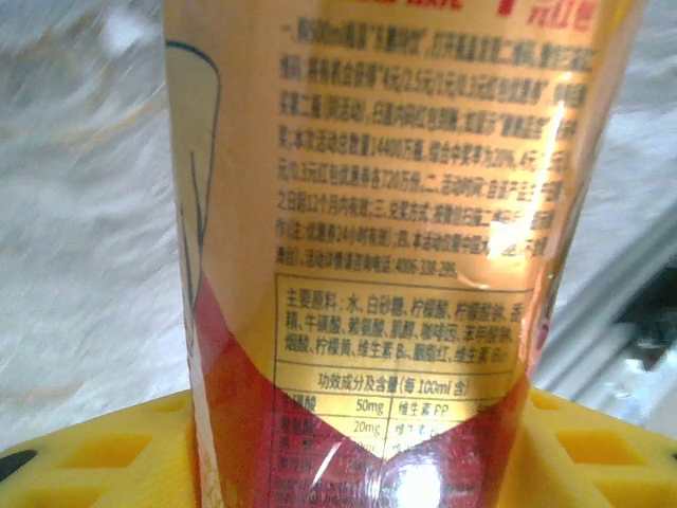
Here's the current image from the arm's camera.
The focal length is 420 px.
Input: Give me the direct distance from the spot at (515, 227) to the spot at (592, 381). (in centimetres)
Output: 38.5 cm
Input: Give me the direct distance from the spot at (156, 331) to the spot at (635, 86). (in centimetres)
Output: 40.4 cm
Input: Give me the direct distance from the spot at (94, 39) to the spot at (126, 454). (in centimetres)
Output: 18.6 cm
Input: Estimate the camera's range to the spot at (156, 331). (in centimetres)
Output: 20.5 cm
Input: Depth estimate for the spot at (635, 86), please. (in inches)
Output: 13.4 in
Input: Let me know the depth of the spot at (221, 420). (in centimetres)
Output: 6.1 cm
